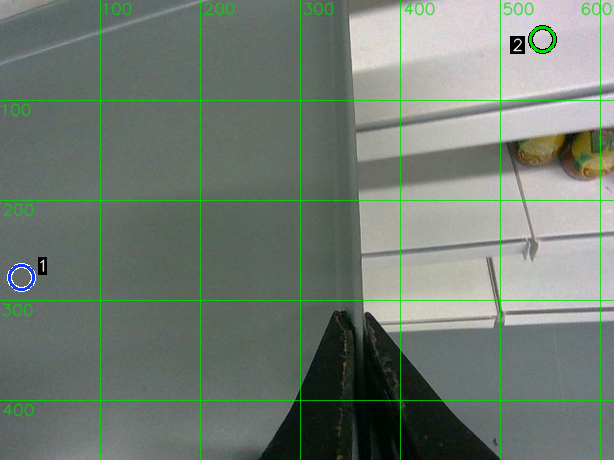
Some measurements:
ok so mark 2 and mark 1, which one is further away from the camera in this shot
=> Mark 2
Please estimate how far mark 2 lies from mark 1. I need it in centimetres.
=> 37.9cm
